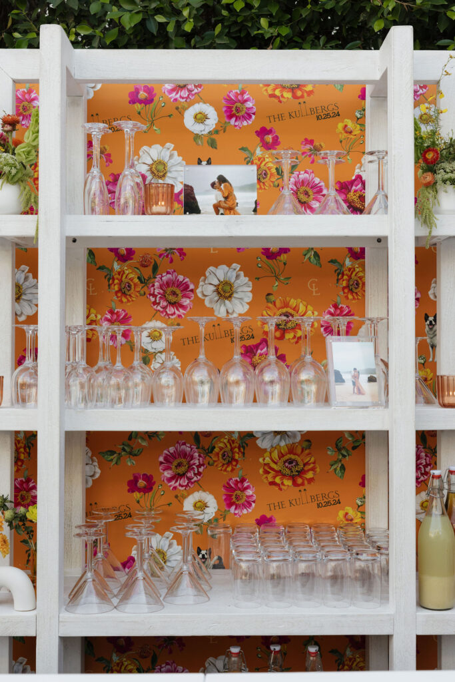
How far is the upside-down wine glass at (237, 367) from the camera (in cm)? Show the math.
Edge pixels: (237, 316), (237, 406)
Physical size ≈ 23.3 cm
Size in pixels = 406 − 316 = 90 px
Focal length ≈ 700 px
Depth = focal length × physical size ÷ size in pixels = 700 × 23.3 ÷ 90 = 181.2 cm
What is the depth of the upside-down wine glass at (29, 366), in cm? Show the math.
Edge pixels: (24, 325), (24, 407)
Physical size ≈ 21.2 cm
Size in pixels = 407 − 325 = 82 px
Depth = focal length × physical size ÷ size in pixels = 700 × 21.2 ÷ 82 = 181.0 cm
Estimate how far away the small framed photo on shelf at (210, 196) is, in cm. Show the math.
Edge pixels: (183, 183), (257, 183)
Physical size ≈ 21.2 cm
Size in pixels = 257 − 183 = 74 px
Depth = focal length × physical size ÷ size in pixels = 700 × 21.2 ÷ 74 = 200.5 cm
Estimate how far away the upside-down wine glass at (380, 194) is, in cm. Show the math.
Edge pixels: (375, 150), (375, 214)
Physical size ≈ 17.0 cm
Size in pixels = 214 − 150 = 64 px
Depth = focal length × physical size ÷ size in pixels = 700 × 17.0 ÷ 64 = 185.9 cm
